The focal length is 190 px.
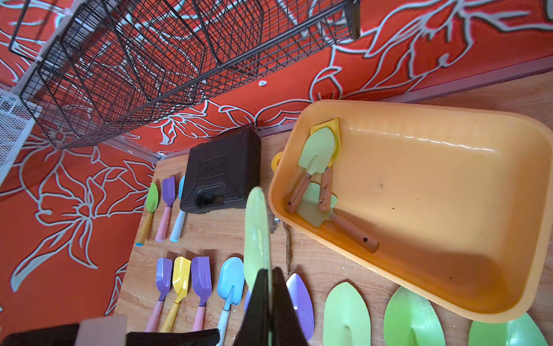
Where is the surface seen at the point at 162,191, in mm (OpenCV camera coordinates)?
(-400, 78, 716)

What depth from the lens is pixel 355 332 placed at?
12.19 inches

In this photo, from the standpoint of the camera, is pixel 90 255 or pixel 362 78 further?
pixel 90 255

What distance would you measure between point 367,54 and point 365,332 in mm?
434

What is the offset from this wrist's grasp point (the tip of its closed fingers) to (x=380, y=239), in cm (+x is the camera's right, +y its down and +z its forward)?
(19.0, 6.3, 23.8)

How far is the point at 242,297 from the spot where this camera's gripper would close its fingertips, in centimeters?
40.0

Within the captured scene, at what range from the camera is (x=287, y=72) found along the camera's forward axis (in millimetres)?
403

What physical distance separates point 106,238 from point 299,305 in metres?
0.695

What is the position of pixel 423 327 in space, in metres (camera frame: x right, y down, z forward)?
(0.216, 0.209, 0.274)

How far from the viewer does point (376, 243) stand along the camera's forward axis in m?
0.307

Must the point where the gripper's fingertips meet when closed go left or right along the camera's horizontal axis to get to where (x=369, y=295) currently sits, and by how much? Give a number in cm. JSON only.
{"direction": "right", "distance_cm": 16.3}

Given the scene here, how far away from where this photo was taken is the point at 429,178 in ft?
1.074

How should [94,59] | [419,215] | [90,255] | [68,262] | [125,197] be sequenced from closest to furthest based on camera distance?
[419,215] < [94,59] < [68,262] < [90,255] < [125,197]

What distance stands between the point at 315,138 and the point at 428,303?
0.317 m

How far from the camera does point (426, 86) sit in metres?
0.394

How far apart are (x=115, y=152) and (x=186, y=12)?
2.080 ft

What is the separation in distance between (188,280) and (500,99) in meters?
0.727

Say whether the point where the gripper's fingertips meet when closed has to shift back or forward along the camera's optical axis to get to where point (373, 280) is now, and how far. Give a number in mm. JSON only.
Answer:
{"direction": "forward", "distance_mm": 229}

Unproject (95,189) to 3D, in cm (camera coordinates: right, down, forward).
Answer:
(-59.8, 6.6, 65.9)

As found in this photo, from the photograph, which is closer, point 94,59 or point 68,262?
point 94,59

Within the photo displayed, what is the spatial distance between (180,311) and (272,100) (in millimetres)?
553

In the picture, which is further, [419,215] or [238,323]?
[238,323]

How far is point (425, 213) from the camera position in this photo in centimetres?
31.6

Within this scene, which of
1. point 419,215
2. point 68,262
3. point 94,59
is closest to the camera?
point 419,215

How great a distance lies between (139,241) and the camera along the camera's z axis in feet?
2.122

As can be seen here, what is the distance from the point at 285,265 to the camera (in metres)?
0.405

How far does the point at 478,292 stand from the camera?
256 millimetres
